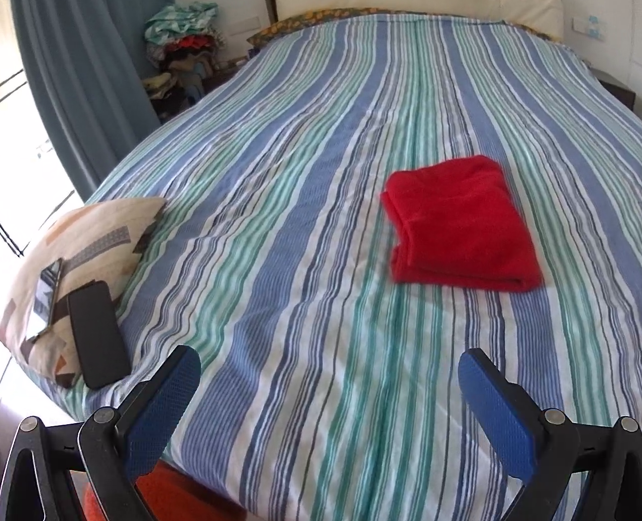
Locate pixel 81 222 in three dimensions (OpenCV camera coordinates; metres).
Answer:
(-0.490, -0.077, 0.492)

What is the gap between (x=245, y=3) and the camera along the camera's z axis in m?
1.487

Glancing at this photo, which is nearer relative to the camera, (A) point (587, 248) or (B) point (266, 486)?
(B) point (266, 486)

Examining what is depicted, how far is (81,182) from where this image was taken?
115.6 cm

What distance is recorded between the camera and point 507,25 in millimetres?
1032

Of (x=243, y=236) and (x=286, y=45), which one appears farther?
(x=286, y=45)

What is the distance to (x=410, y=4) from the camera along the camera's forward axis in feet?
3.766

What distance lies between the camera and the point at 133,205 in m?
0.498

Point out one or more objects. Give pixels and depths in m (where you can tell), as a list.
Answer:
- blue curtain (91, 54)
- patterned pillow (81, 255): 0.428 m
- red garment (460, 225): 0.382 m
- black phone (98, 340): 0.351 m
- striped bedspread (322, 210): 0.481 m

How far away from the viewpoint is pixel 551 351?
0.262 m

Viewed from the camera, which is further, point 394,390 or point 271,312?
point 271,312

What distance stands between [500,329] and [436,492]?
0.185 meters

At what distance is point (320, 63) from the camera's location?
1152 millimetres

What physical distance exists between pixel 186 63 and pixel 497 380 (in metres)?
2.224

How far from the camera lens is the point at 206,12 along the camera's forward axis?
4.865 feet

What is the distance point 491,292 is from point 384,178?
0.878 feet

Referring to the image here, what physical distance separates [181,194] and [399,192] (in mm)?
442

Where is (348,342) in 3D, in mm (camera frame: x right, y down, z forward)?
(29, 86, 318)
